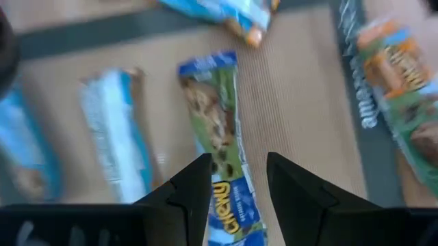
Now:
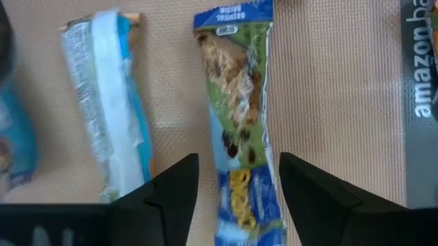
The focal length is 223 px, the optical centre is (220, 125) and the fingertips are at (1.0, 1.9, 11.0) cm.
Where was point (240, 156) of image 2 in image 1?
[220, 171]
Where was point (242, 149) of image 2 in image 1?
[222, 165]
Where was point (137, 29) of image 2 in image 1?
[137, 83]
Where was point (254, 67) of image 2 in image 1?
[226, 102]
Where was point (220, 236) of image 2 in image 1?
[212, 239]
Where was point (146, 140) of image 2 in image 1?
[148, 167]
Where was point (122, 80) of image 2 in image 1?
[127, 120]
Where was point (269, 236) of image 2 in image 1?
[252, 237]
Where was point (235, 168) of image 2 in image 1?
[217, 181]
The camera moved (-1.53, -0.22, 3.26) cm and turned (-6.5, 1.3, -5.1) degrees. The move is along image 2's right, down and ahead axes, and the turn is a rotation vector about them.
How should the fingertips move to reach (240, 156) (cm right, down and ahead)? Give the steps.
In image 1: (220, 171)
Lens distortion: small
Corrected for the turn = (220, 171) rotated by (6.5, -1.3, 5.1) degrees = (212, 145)
Shift in x = 212 − 240 = -28 px
Pixels from centre = 212 − 220 = -8 px
Depth = (focal length × move right − pixels from centre × move ahead) / shift = (223 × (-1.53) − (-8) × 3.26) / (-28) = (-341.19 − (-26.08)) / (-28) = -315.11 / (-28) = 11.3 cm
Right of the camera = (x − centre x) × depth / focal length = (240 − 220) × 11.3 / 223 = 1.0 cm
Down from the camera = (y − centre y) × depth / focal length = (156 − 125) × 11.3 / 223 = 1.6 cm
From the fingertips = (right, down, depth) − fingertips = (1.0, 1.6, 11.3) − (1.0, 1.9, 11.0) = (0.0, -0.3, 0.3) cm
Between the fingers? yes
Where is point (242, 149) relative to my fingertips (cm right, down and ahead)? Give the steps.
In image 1: (222, 165)
Lens distortion: small
Corrected for the turn = (222, 165) rotated by (6.5, -1.3, 5.1) degrees = (215, 139)
Shift in x = 215 − 242 = -27 px
Pixels from centre = 215 − 220 = -5 px
Depth = (focal length × move right − pixels from centre × move ahead) / shift = (223 × (-1.53) − (-5) × 3.26) / (-27) = (-341.19 − (-16.3)) / (-27) = -324.89 / (-27) = 12.0 cm
Right of the camera = (x − centre x) × depth / focal length = (242 − 220) × 12.0 / 223 = 1.2 cm
Down from the camera = (y − centre y) × depth / focal length = (149 − 125) × 12.0 / 223 = 1.3 cm
From the fingertips = (right, down, depth) − fingertips = (1.2, 1.3, 12.0) − (1.0, 1.9, 11.0) = (0.2, -0.6, 1.0) cm
Between the fingers? maybe
